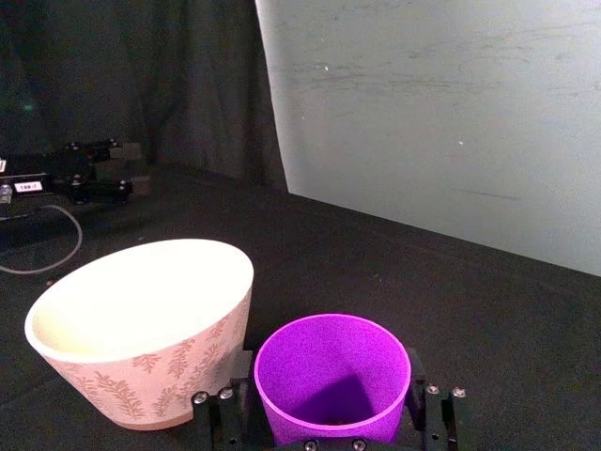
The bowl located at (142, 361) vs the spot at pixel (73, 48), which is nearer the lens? bowl located at (142, 361)
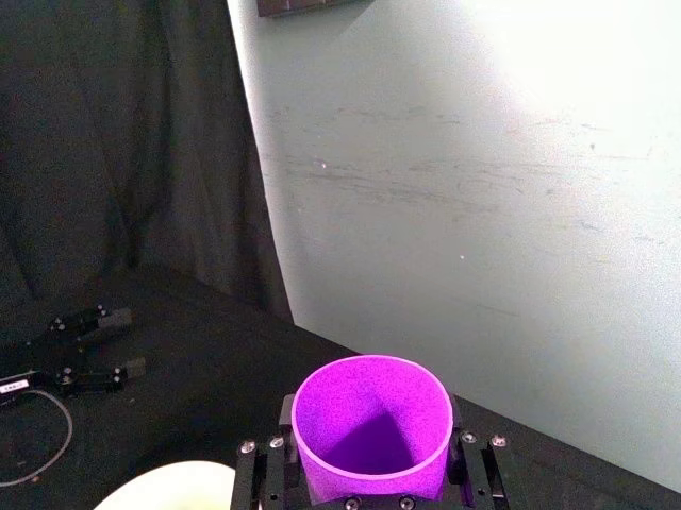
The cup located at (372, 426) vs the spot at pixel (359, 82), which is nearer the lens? cup located at (372, 426)
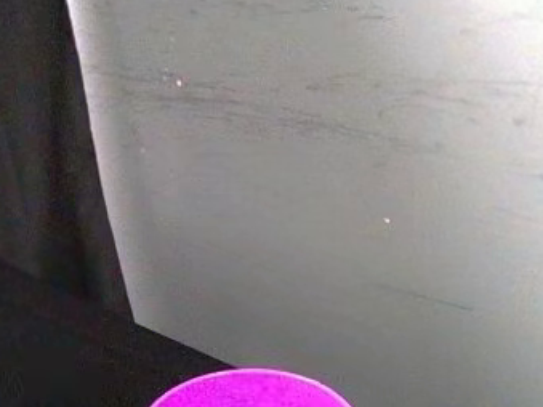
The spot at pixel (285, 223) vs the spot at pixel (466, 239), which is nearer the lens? spot at pixel (466, 239)
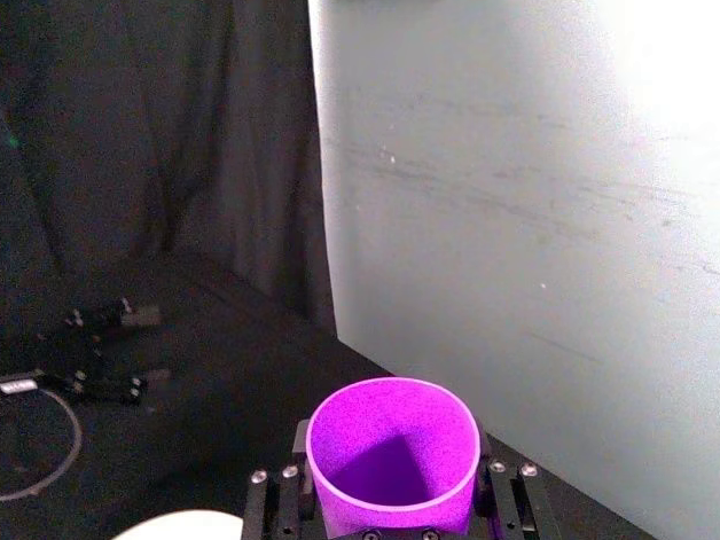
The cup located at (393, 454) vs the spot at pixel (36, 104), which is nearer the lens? cup located at (393, 454)
